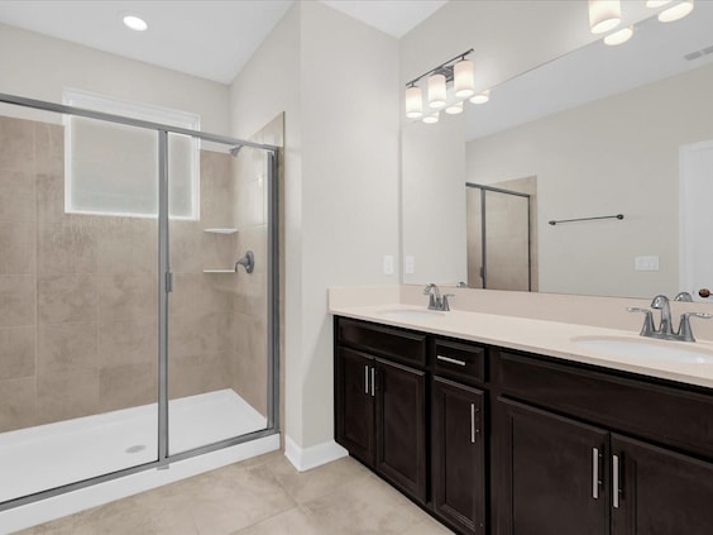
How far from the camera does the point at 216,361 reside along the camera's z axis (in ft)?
8.75

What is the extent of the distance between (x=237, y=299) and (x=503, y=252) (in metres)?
1.74

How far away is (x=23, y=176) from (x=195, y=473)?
1.98m

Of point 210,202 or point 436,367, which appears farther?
point 210,202

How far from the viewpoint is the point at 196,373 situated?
101 inches

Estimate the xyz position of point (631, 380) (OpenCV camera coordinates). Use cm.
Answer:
(76, 31, 106)

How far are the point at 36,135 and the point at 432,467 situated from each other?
2904mm

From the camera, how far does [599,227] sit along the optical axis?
1.67 meters

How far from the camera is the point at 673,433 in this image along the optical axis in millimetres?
988

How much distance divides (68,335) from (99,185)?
0.97 m

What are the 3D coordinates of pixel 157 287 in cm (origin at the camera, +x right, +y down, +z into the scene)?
(-117, 12, 232)

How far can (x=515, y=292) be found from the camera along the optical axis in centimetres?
201

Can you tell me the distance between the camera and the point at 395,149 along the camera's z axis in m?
2.65

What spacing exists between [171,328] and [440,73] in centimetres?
223

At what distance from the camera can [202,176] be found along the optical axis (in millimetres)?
2510

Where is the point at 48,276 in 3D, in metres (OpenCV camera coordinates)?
(-1.84, 0.05, 2.37)

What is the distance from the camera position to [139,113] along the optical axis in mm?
3147

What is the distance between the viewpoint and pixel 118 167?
2.53m

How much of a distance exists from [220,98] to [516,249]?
2857mm

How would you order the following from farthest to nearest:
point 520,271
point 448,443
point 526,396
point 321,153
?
point 321,153, point 520,271, point 448,443, point 526,396

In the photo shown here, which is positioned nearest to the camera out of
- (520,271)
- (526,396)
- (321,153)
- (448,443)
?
(526,396)

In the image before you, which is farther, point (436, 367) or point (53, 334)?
point (53, 334)
